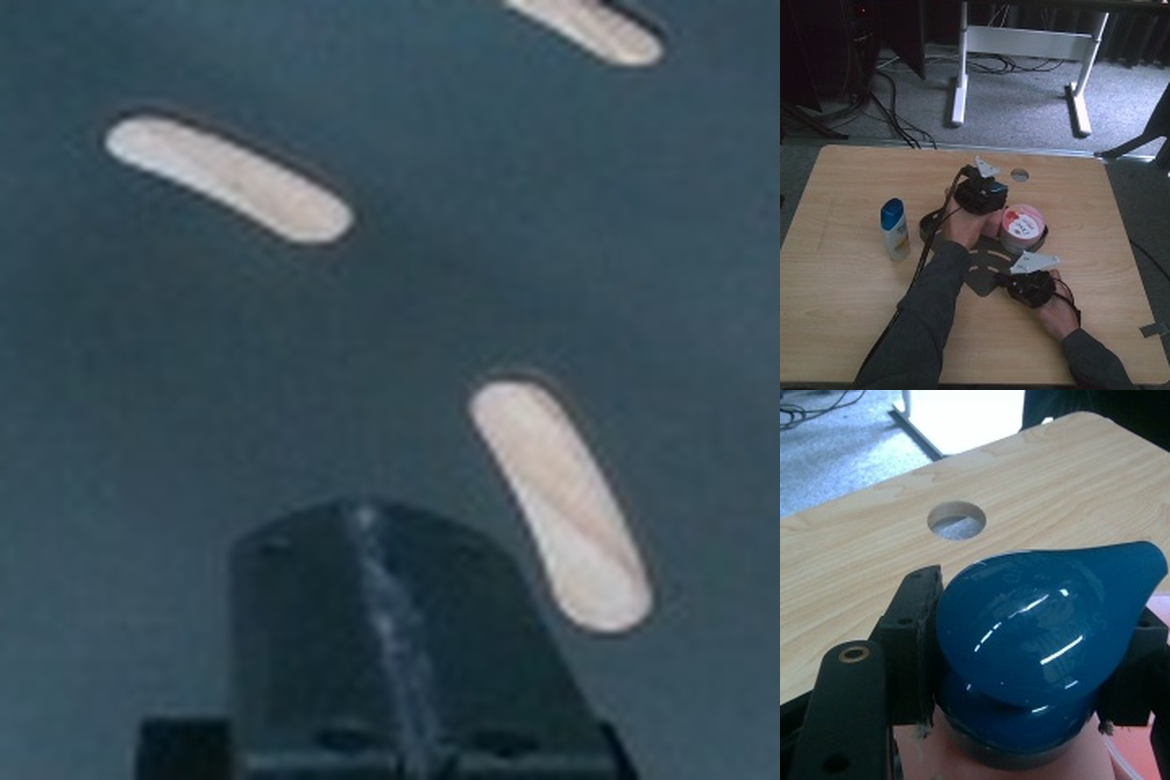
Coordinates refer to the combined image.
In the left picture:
- Let me know the depth of the dark slotted corner shelf at (x=300, y=322). Answer in m.
- 0.137 m.
- Looking at this photo, what's the depth of the point at (x=252, y=471) in m?
- 0.126 m.
- How far do you reckon the point at (x=436, y=691) is from the point at (x=414, y=294) in m?
- 0.063 m.
- The point at (x=436, y=691) — depth in m?
- 0.082 m.
- What is the range offset of the point at (x=414, y=294) behind the point at (x=45, y=585) in m?
- 0.023 m.
